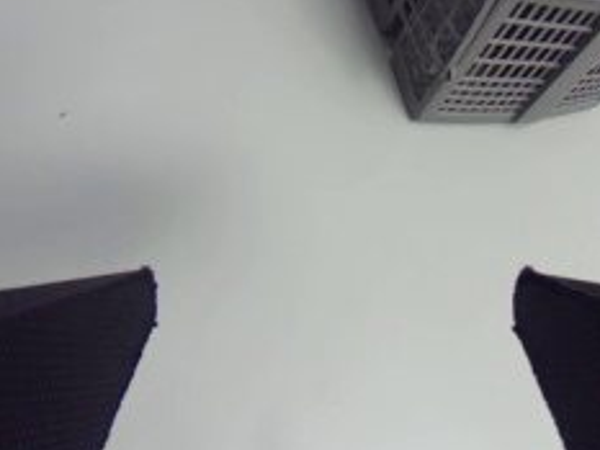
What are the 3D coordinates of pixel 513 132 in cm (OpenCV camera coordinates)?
(12.6, -5.3, 32.7)

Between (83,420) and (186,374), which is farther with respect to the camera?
(186,374)

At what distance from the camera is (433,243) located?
0.946 ft

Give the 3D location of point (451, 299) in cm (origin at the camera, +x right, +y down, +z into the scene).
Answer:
(7.3, 3.8, 27.9)

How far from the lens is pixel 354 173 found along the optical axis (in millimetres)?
294

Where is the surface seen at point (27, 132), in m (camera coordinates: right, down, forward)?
(-0.136, -0.042, 0.266)

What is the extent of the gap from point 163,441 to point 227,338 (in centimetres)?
5.4

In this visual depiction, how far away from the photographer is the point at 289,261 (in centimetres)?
27.0

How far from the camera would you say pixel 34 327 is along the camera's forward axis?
69 mm

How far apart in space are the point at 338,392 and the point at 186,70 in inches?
7.01

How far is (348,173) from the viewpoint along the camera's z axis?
294 millimetres

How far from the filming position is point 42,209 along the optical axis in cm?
25.3

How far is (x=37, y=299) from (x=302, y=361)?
191 mm

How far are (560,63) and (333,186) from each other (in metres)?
0.13

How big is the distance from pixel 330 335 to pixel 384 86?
0.14m

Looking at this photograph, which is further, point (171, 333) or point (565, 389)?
point (171, 333)

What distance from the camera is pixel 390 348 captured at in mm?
264

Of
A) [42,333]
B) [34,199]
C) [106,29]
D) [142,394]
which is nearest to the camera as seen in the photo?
[42,333]

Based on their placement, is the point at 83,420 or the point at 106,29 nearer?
the point at 83,420

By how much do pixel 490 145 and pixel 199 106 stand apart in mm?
163

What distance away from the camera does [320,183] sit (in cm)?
28.9

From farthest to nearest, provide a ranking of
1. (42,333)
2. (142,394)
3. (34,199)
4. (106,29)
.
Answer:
1. (106,29)
2. (34,199)
3. (142,394)
4. (42,333)

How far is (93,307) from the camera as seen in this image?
85 millimetres
